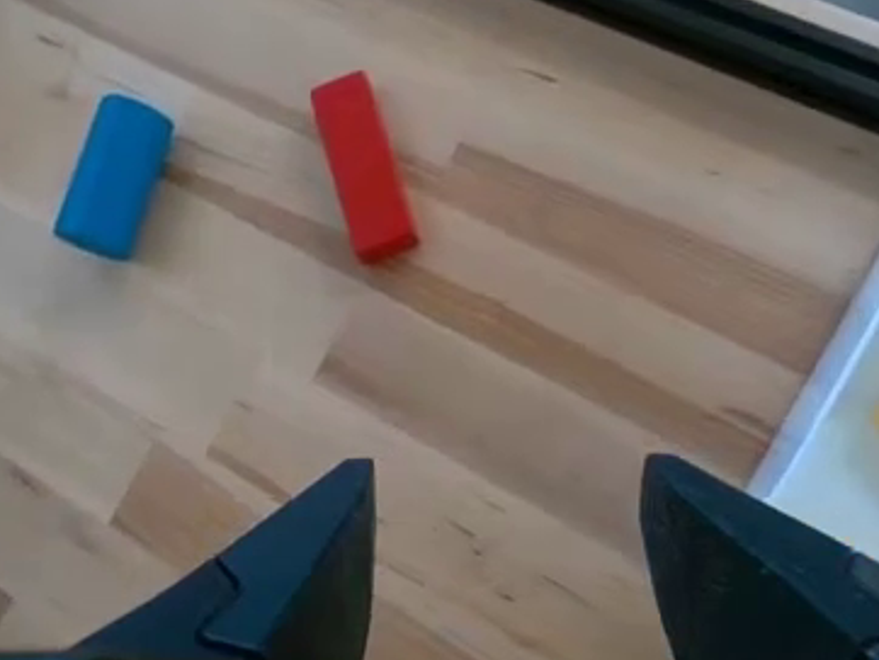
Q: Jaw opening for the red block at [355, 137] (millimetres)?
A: 25 millimetres
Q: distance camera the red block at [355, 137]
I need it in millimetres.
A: 318 millimetres
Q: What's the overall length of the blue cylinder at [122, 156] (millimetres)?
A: 66 millimetres
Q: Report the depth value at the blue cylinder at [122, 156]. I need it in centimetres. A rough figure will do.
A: 32 centimetres
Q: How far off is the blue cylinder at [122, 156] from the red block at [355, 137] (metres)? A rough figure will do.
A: 0.10 metres
